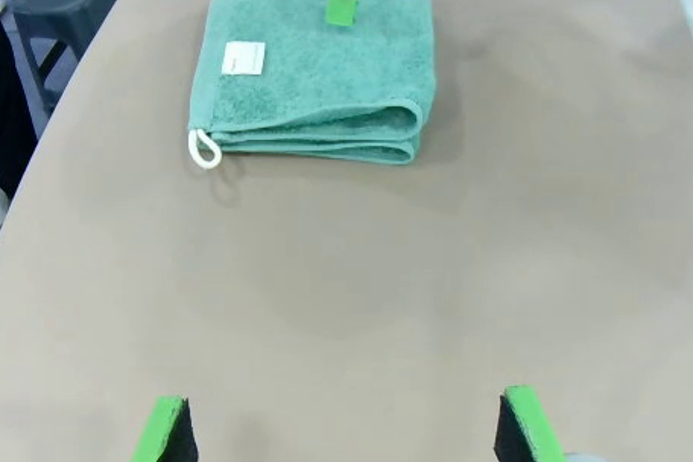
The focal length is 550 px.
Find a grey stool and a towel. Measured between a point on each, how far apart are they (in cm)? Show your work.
Grey stool: at (64, 2), depth ≈ 111.0 cm
Towel: at (338, 91), depth ≈ 39.4 cm
Difference in the image plane ≈ 82.6 cm
Depth difference = 111.0 - 39.4 = 71.6 cm
Total distance = √(difference in the image plane² + depth difference²) = √(82.6² + 71.6²) = 109.3 cm
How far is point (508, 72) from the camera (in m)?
0.444
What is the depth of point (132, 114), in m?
0.411
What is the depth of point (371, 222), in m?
0.378
